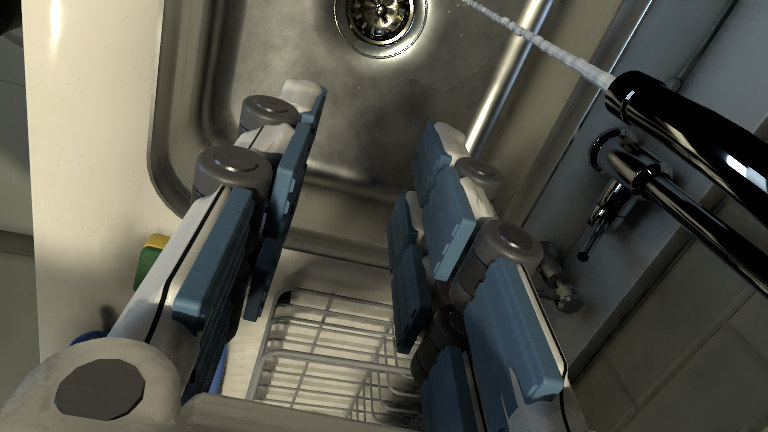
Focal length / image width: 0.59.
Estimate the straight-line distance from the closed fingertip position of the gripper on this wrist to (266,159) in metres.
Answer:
0.054

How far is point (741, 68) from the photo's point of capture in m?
0.414

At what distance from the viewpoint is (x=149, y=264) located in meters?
0.489

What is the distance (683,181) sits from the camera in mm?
445

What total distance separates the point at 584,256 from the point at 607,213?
0.090 m

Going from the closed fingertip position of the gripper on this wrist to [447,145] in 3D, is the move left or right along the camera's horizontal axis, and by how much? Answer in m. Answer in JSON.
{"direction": "right", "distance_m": 0.028}

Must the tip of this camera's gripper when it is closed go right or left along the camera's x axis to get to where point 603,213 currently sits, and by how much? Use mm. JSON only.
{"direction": "right", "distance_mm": 235}

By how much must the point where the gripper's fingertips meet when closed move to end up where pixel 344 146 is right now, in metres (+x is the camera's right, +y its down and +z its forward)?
(-0.047, -0.090, 0.501)

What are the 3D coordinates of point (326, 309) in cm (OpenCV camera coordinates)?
(-7.0, 11.4, 56.4)

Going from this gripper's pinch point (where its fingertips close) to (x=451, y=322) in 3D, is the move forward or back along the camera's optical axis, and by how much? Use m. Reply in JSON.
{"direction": "back", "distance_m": 0.033}

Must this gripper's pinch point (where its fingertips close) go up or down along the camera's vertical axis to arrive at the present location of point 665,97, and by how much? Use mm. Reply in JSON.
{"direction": "up", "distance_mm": 48}

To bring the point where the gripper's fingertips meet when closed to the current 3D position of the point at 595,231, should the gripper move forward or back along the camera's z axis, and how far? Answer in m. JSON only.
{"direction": "forward", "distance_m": 0.300}

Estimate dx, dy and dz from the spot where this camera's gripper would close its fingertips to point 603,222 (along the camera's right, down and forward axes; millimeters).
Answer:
(231, 14, 321)

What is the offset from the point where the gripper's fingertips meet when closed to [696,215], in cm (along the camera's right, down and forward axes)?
(26.5, 0.7, 23.0)

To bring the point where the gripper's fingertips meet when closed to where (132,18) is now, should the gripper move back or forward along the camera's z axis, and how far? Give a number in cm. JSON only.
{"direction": "forward", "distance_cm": 24.3}

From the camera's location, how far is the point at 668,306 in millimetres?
452

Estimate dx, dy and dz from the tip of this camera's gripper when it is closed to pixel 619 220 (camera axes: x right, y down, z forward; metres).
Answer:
(0.251, 0.012, 0.326)

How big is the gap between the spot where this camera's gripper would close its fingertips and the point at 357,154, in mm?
516
